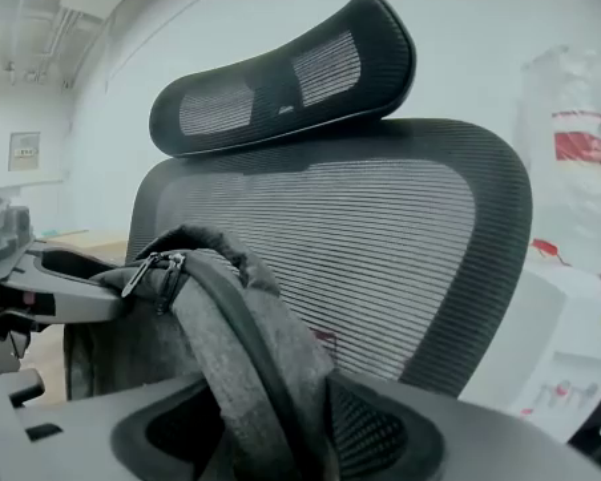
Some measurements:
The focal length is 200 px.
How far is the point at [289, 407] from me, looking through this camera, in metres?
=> roughly 0.078 meters
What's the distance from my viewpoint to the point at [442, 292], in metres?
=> roughly 0.134 meters
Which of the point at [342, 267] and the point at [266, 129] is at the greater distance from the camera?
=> the point at [266, 129]
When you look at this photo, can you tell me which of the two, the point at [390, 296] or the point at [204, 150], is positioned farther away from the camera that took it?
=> the point at [204, 150]
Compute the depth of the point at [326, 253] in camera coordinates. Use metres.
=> roughly 0.181 meters
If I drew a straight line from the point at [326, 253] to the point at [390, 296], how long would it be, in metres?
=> roughly 0.066 meters
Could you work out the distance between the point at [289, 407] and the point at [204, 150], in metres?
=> roughly 0.304 meters
